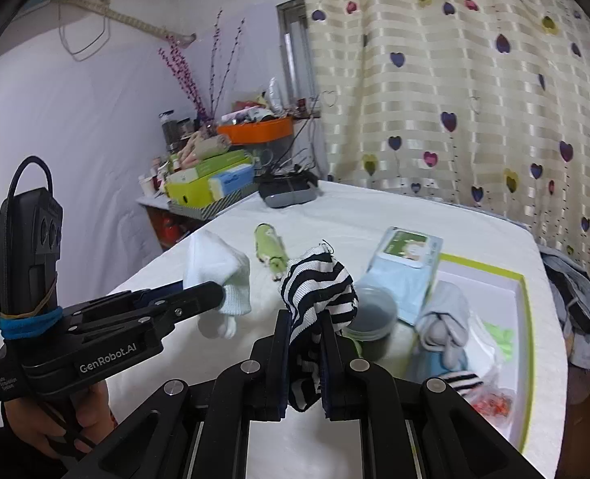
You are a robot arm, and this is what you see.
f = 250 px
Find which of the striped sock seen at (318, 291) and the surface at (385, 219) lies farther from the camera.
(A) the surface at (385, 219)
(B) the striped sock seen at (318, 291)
A
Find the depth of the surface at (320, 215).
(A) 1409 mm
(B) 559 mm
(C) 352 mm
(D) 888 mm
B
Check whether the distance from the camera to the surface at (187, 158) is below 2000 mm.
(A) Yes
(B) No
A
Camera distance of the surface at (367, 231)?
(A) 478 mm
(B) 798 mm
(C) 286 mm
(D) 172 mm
A
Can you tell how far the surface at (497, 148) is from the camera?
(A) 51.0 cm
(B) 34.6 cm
A
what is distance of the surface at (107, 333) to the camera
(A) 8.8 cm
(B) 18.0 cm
A
